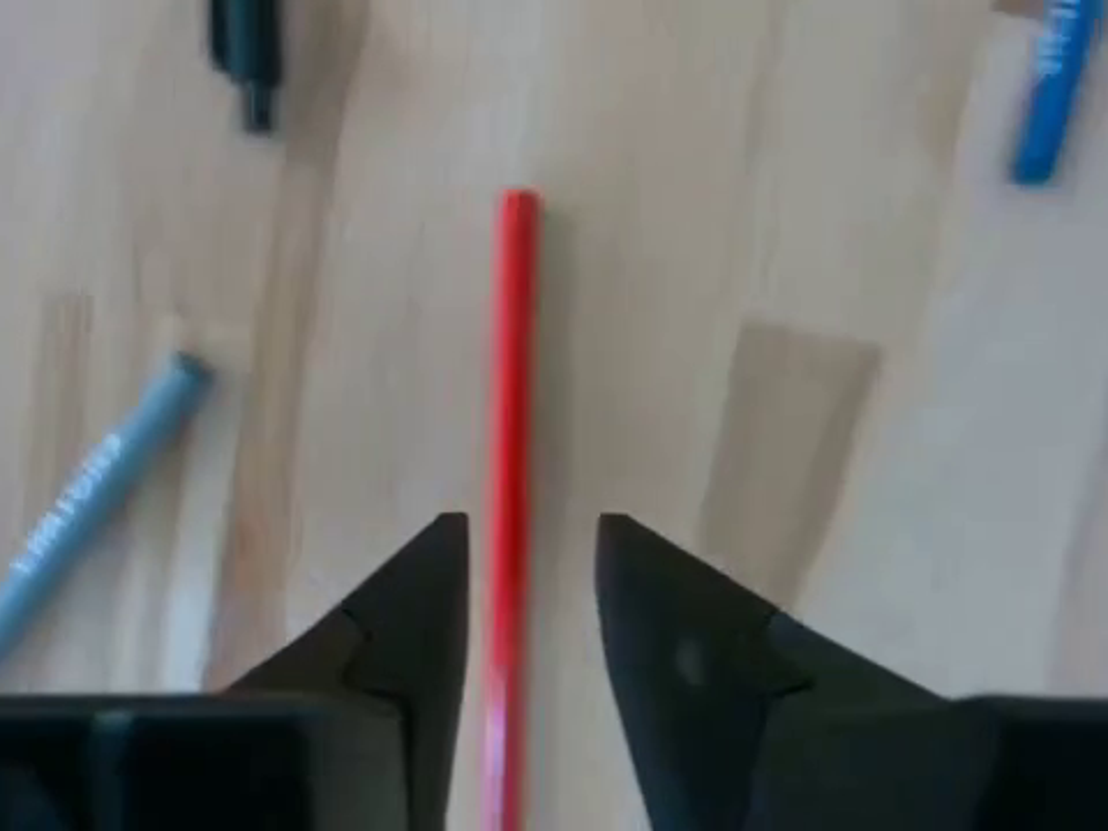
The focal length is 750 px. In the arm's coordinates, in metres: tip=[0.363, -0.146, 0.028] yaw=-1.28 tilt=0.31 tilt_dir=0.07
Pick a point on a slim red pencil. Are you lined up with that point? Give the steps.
Slim red pencil: pixel (511, 442)
Spot straight below the gripper: (514, 509)
Error right in the picture ≈ -0.001 m
Error up in the picture ≈ 0.014 m
Picture right, in the arm's axes = (cos(yaw), sin(yaw)) = (cos(-1.28), sin(-1.28)) = (0.287, -0.958)
Picture up, in the arm's axes = (-sin(yaw), cos(yaw)) = (0.958, 0.287)
Move = error right × picture right + error up × picture up = -0.001 × (0.287, -0.958) + 0.014 × (0.958, 0.287) = (0.013, 0.005) m
New position = tip + move = (0.363, -0.146) + (0.013, 0.005) = (0.376, -0.141) m
Distance to move = √(0.013² + 0.005²) = 0.014 m
Lined up (within 0.02 m)? 0.014 < 0.02, so yes
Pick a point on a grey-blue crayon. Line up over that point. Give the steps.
Grey-blue crayon: pixel (75, 520)
Spot straight below the gripper: (514, 509)
Error right in the picture ≈ -0.082 m
Error up in the picture ≈ 0.001 m
Picture right, in the arm's axes = (cos(yaw), sin(yaw)) = (cos(-1.28), sin(-1.28)) = (0.287, -0.958)
Picture up, in the arm's axes = (-sin(yaw), cos(yaw)) = (0.958, 0.287)
Move = error right × picture right + error up × picture up = -0.082 × (0.287, -0.958) + 0.001 × (0.958, 0.287) = (-0.023, 0.079) m
New position = tip + move = (0.363, -0.146) + (-0.023, 0.079) = (0.340, -0.067) m
Distance to move = √((-0.023)² + 0.079²) = 0.082 m
Lined up already (within 0.02 m)? 0.082 ≥ 0.02, so no
